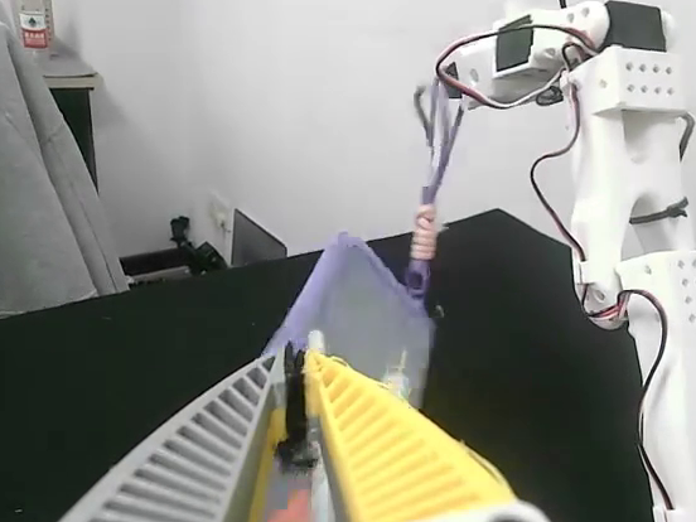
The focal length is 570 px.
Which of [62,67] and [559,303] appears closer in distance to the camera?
[559,303]

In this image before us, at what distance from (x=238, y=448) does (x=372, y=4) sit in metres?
1.119

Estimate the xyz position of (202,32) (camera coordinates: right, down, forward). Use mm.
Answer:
(-430, -675, 1690)

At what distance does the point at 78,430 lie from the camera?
0.438m

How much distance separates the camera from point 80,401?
18.31 inches

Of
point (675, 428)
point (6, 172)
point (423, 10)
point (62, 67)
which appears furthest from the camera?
point (62, 67)

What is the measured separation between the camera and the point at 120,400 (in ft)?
1.545

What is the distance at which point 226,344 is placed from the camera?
55.3 cm

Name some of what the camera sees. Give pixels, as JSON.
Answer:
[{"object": "pouch", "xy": [371, 309]}]

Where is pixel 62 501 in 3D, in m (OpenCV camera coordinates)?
(-0.189, 0.159, 0.380)

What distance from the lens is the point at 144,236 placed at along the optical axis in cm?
211.2

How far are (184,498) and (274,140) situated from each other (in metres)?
1.460

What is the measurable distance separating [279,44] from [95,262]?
0.819m

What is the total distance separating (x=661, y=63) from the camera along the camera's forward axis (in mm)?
344

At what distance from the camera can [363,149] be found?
120.5cm

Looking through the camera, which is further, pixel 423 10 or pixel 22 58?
pixel 423 10

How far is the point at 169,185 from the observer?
2050mm

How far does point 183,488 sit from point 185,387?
1.395 feet
